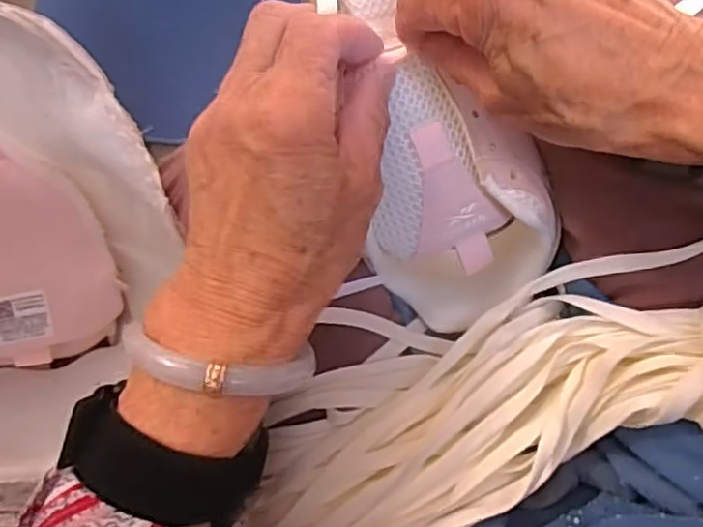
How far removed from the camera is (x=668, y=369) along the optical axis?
10.89 inches

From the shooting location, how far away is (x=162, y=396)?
23.2cm

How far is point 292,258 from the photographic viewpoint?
0.235 metres

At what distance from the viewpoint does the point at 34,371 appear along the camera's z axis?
37.0 centimetres

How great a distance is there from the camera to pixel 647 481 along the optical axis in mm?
310

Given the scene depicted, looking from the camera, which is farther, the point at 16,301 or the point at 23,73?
the point at 16,301

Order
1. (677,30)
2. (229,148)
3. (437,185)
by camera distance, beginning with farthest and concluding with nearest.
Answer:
(437,185)
(229,148)
(677,30)

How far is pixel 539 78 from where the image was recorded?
200 millimetres

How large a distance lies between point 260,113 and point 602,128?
11.3 cm

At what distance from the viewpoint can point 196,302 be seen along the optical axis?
242 millimetres

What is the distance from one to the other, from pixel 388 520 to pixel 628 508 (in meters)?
0.114

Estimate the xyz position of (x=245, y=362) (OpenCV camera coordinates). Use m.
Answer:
(-0.033, 0.030, 0.231)

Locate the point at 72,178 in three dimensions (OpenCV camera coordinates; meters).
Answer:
(-0.113, -0.037, 0.291)

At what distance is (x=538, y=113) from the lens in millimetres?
210

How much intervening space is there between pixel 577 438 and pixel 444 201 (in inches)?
5.06

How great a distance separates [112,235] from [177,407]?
0.118 m

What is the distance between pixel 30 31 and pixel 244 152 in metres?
0.077

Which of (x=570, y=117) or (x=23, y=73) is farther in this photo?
(x=23, y=73)

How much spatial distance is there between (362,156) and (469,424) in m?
0.140

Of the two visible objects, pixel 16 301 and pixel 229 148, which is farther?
pixel 16 301

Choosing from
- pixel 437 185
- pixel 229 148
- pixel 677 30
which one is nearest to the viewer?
pixel 677 30

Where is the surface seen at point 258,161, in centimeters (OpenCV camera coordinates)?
(-3.0, -3.5, 22.7)

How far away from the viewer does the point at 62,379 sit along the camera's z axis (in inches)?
14.82
